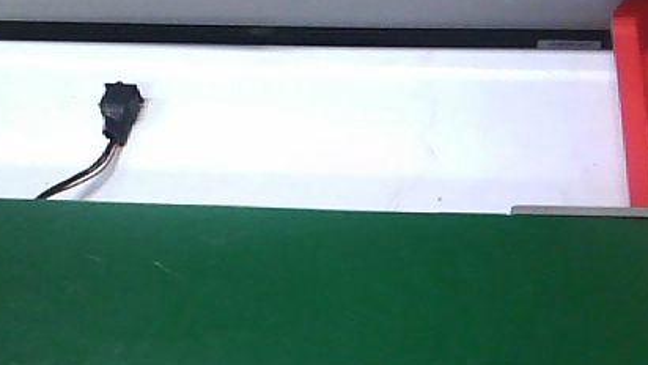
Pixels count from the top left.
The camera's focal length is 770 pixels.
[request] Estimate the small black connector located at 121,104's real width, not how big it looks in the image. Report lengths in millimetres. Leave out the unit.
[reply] 22
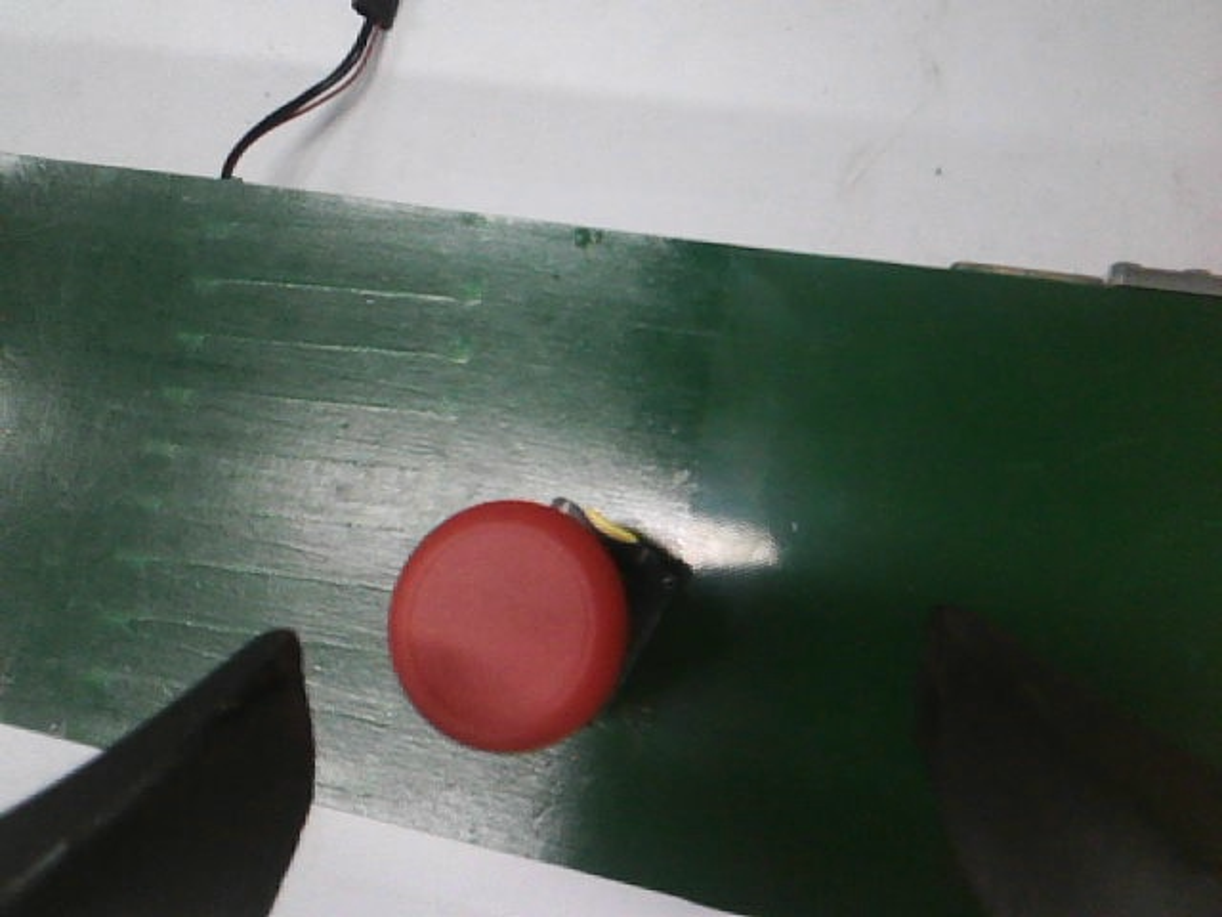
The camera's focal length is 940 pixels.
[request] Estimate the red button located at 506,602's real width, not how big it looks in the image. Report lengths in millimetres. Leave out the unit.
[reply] 35
